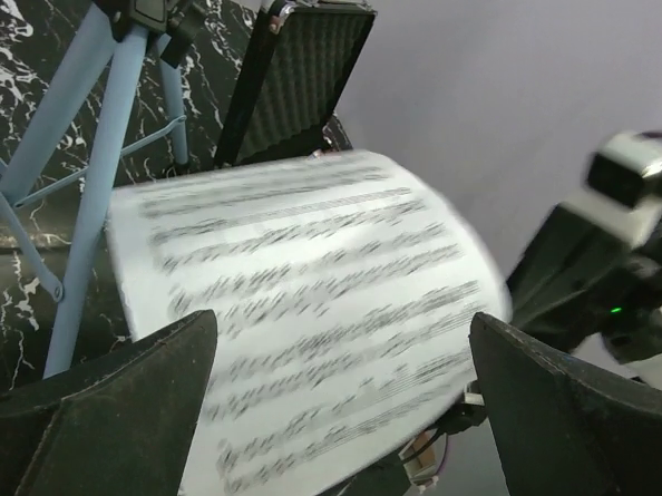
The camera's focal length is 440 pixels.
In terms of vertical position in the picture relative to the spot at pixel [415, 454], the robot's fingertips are further up.
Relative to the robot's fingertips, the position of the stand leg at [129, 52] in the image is higher.
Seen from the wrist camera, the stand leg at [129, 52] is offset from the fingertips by 0.107 m left.
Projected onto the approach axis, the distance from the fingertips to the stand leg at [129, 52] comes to 0.138 m.
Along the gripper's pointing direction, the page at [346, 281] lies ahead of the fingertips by 0.075 m.
